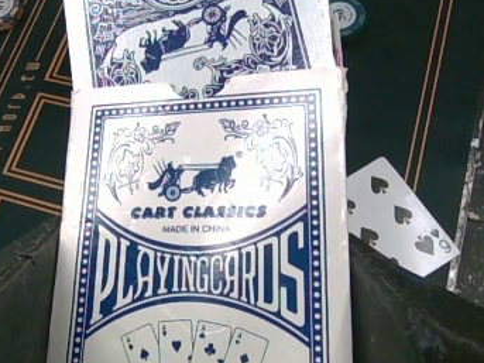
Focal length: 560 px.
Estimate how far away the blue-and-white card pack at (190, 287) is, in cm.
10.5
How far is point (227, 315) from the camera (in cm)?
11.1
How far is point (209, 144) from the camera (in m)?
0.125
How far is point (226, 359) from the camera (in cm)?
10.9
